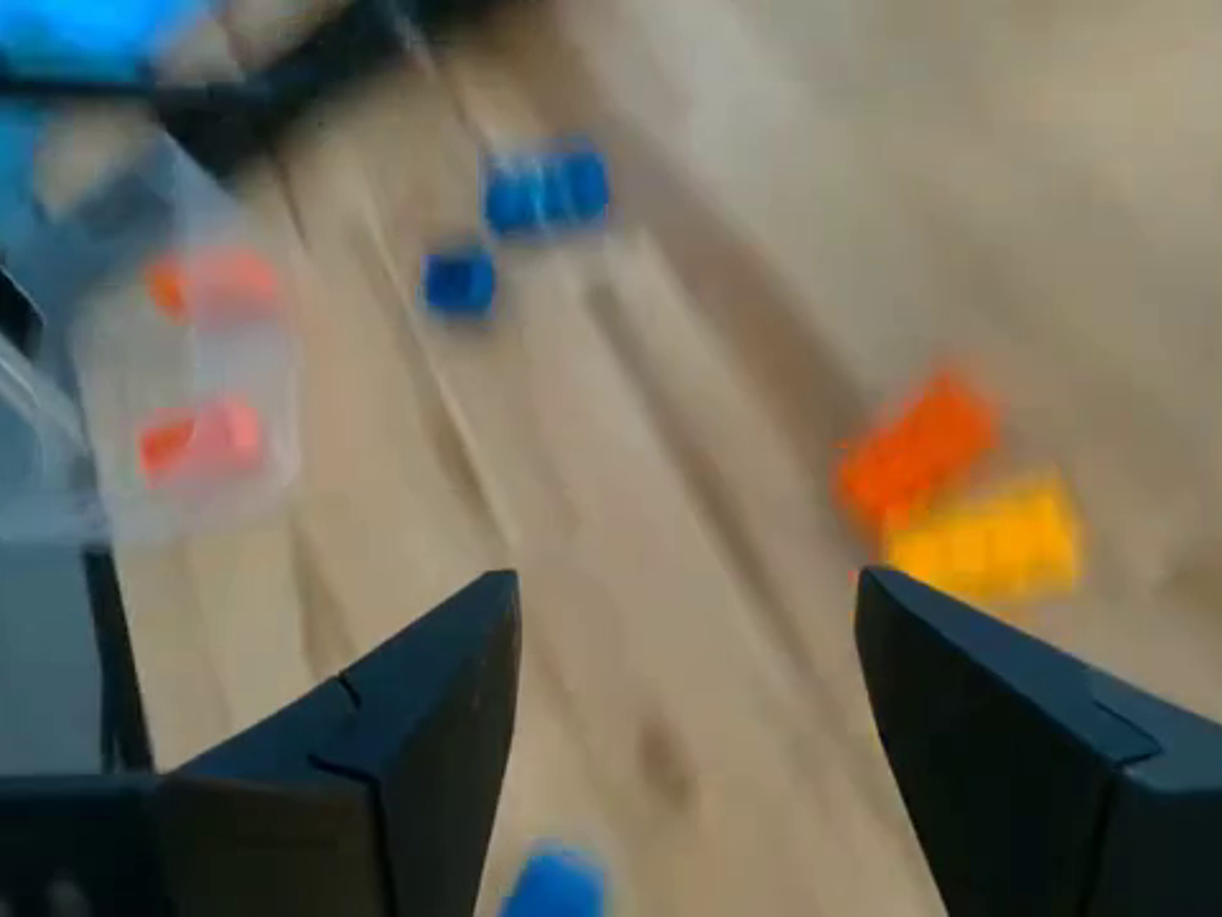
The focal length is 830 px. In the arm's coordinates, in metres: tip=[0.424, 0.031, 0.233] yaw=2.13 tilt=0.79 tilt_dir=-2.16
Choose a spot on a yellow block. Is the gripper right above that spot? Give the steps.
Yellow block: at (996, 548)
Spot straight below the gripper: (882, 703)
Offset right in the picture ≈ 0.048 m
Offset up in the picture ≈ 0.052 m
Picture right, in the arm's axes = (cos(yaw), sin(yaw)) = (cos(2.13), sin(2.13)) = (-0.531, 0.848)
Picture up, in the arm's axes = (-sin(yaw), cos(yaw)) = (-0.848, -0.531)
Move = offset right × picture right + offset up × picture up = 0.048 × (-0.531, 0.848) + 0.052 × (-0.848, -0.531) = (-0.070, 0.013) m
Goal = tip + move = (0.424, 0.031) + (-0.070, 0.013) = (0.354, 0.044) m
Length of the move = √((-0.070)² + 0.013²) = 0.071 m
Lined up (within 0.02 m)? 0.071 ≥ 0.02, so no
